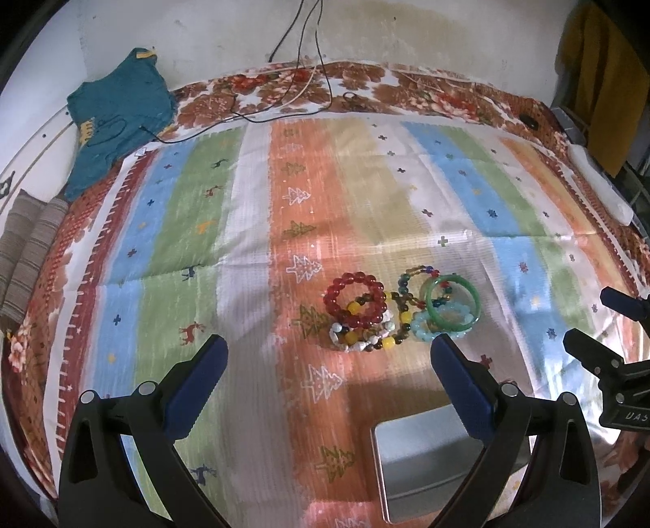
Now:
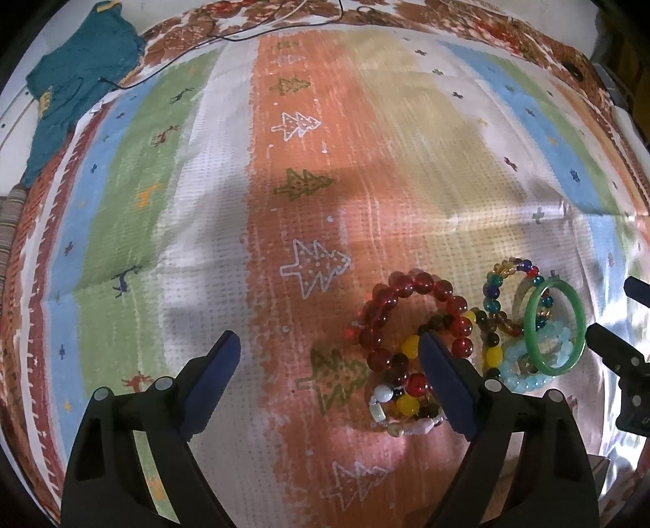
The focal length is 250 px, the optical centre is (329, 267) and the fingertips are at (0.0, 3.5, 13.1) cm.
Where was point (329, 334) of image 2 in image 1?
[309, 299]
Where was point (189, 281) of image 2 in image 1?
[237, 271]
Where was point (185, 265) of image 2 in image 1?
[235, 264]
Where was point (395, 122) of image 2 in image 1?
[353, 193]
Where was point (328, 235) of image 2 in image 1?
[311, 254]
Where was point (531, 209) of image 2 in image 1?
[436, 238]
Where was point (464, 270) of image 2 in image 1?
[386, 272]
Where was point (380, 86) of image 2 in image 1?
[348, 169]
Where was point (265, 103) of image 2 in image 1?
[278, 180]
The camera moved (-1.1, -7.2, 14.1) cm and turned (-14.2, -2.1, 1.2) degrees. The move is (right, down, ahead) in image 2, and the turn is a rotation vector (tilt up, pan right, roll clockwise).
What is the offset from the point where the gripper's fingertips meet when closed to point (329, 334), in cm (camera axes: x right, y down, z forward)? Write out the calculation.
Same point in image 1: (309, 299)
Lens distortion: small
Without the rotation = (309, 299) rotated by (14.2, 2.1, -1.2) degrees = (318, 237)
Shift in y = 237 - 334 = -97 px
Pixels from centre = 237 - 267 = -30 px
Depth = (focal length * move down - pixels from centre * move ahead) / shift = (250 * (-7.2) - (-30) * 14.1) / (-97) = (-1800 - (-423)) / (-97) = -1377 / (-97) = 14.2 cm
Right of the camera = (x - centre x) * depth / focal length = (329 - 329) * 14.2 / 250 = 0.0 cm
Down from the camera = (y - centre y) * depth / focal length = (334 - 267) * 14.2 / 250 = 3.8 cm
Offset = (right, down, depth) - fingertips = (0.0, 3.8, 14.2) - (0.0, 3.5, 13.1) = (0.0, 0.3, 1.1) cm
Is that point where the fingertips would close? maybe
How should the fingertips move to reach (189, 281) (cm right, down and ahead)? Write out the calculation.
Same point in image 1: (237, 271)
Lens distortion: significant, but it mostly cancels in the depth
Without the rotation = (237, 271) rotated by (14.2, 2.1, -1.2) degrees = (245, 210)
Shift in y = 210 - 281 = -71 px
Pixels from centre = 210 - 267 = -57 px
Depth = (focal length * move down - pixels from centre * move ahead) / shift = (250 * (-7.2) - (-57) * 14.1) / (-71) = (-1800 - (-803.7)) / (-71) = -996.3 / (-71) = 14.0 cm
Right of the camera: about -8.9 cm
Down from the camera: about 0.9 cm
Offset = (right, down, depth) - fingertips = (-8.9, 0.9, 14.0) - (0.0, 3.5, 13.1) = (-8.9, -2.6, 0.9) cm
Is that point where the fingertips would close? no
